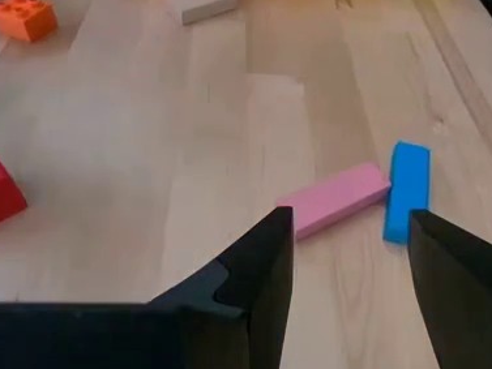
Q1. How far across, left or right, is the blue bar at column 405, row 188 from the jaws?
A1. Just about 5.6 centimeters right.

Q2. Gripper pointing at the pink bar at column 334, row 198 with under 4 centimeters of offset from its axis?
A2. No

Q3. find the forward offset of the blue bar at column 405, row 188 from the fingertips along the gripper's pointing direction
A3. Around 15.3 centimeters to go.

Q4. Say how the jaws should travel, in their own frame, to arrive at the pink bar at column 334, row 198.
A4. Move the gripper 1.0 centimeters right, 5.9 centimeters down and 13.9 centimeters forward.

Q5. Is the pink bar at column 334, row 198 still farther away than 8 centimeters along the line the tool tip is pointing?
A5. Yes

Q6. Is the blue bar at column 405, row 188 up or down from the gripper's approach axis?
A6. For pointing at the blue bar at column 405, row 188, the required vertical shift in gripper coordinates is down.

